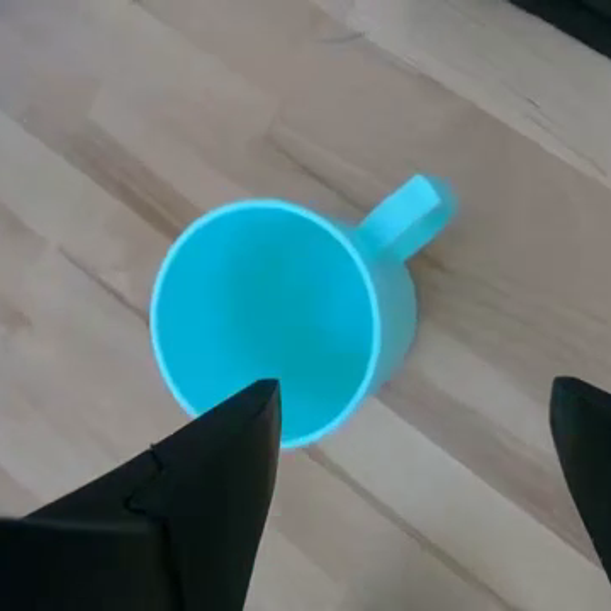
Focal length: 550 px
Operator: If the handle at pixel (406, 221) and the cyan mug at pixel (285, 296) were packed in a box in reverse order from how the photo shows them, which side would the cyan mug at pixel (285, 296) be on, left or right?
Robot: Right
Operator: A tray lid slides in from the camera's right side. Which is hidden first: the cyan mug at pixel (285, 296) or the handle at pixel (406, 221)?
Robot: The handle
